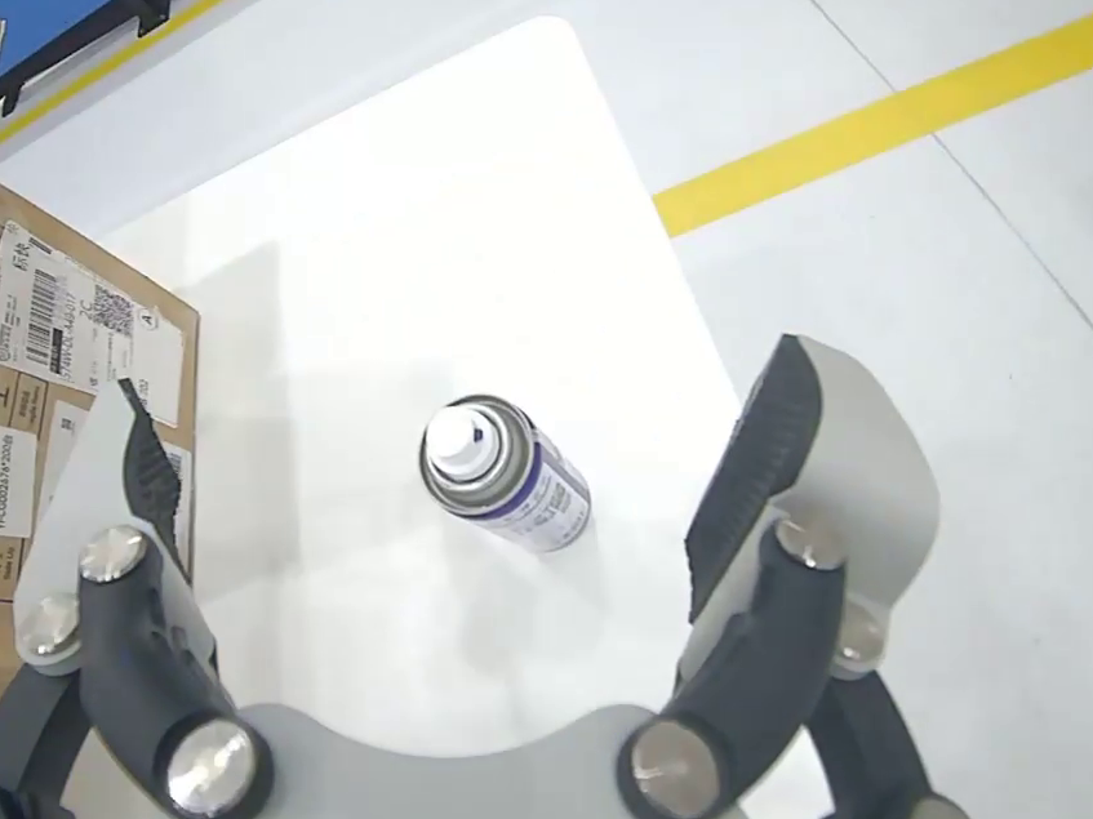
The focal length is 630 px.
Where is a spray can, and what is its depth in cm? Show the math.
Position in the image: (489, 466)
Endpoints: (463, 517), (545, 436)
Apparent size = √((545 - 463)² + (517 - 436)²) = 115 px
Physical size ≈ 3.8 cm
Distance = focal length · physical size / apparent size = 630 · 3.8 / 115 = 20.8 cm
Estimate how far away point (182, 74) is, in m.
1.947
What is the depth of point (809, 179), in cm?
103.8
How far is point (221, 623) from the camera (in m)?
0.339
